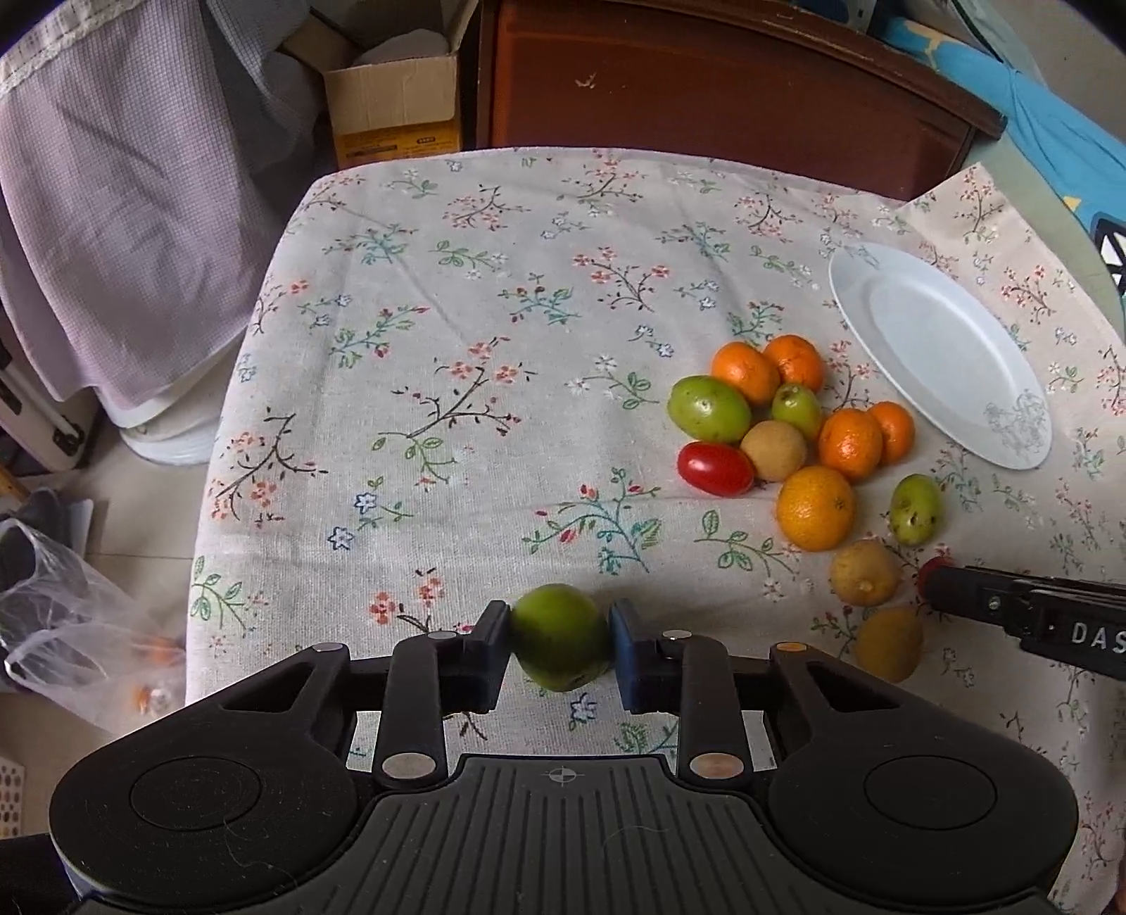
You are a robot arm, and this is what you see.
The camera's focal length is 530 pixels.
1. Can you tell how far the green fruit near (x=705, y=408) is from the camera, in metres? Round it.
Approx. 0.21 m.
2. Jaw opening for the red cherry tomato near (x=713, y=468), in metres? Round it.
Approx. 0.02 m.
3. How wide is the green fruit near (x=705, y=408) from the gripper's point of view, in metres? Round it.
Approx. 0.04 m.
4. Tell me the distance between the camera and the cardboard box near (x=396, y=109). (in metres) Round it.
Approx. 0.37 m.
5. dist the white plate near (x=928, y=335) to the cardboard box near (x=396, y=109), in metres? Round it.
Approx. 0.48 m.
